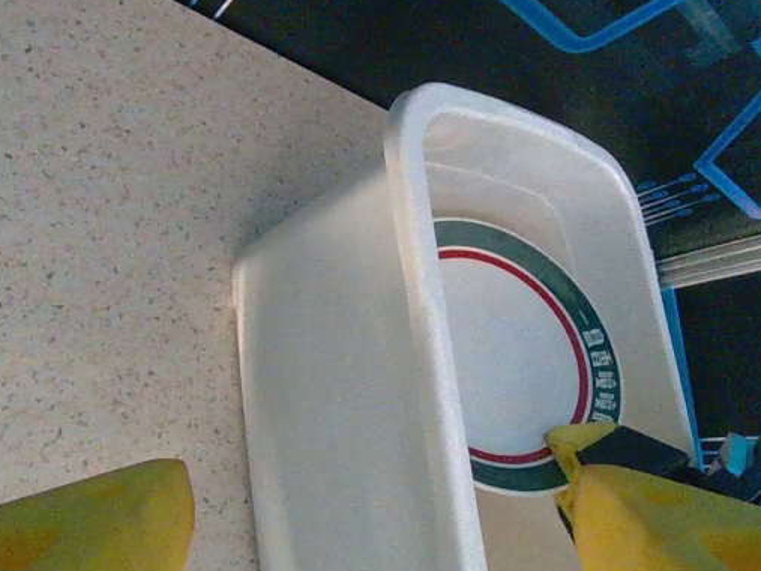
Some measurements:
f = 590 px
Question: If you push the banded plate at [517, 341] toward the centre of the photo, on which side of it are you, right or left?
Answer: right

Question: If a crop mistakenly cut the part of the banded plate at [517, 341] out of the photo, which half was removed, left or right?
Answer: right

